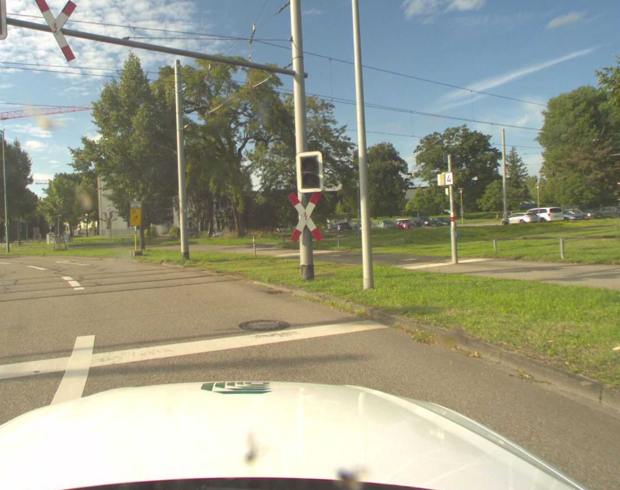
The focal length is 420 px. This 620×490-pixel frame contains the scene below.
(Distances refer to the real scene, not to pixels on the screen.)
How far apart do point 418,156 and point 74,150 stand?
6492 centimetres

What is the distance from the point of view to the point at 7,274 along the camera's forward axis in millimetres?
13802

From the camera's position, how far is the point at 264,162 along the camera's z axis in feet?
133

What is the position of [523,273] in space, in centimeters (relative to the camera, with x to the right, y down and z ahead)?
(504, 64, 1157)

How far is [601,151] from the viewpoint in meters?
80.9

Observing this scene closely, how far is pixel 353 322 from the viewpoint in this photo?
668 cm

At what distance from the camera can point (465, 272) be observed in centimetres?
1111

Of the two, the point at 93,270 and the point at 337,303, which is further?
the point at 93,270

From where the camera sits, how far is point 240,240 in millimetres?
30461

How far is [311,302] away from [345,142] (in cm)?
3107

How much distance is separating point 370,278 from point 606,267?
593 cm

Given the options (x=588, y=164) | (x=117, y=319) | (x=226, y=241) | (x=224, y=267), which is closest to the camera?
(x=117, y=319)

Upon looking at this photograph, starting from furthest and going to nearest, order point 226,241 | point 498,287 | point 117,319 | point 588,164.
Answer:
point 588,164
point 226,241
point 498,287
point 117,319

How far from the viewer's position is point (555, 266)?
12.9 m

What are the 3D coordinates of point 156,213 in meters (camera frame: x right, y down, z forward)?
(-14.13, -2.83, 36.17)

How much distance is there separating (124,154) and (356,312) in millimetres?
17796

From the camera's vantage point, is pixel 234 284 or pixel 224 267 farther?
pixel 224 267

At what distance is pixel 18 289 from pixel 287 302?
7.68 m

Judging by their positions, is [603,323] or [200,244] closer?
[603,323]

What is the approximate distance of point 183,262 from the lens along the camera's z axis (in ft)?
53.5

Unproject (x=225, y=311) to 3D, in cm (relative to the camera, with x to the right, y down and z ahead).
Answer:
(-155, 117, 743)

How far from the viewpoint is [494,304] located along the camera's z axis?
742cm

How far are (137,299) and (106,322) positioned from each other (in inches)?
85.5
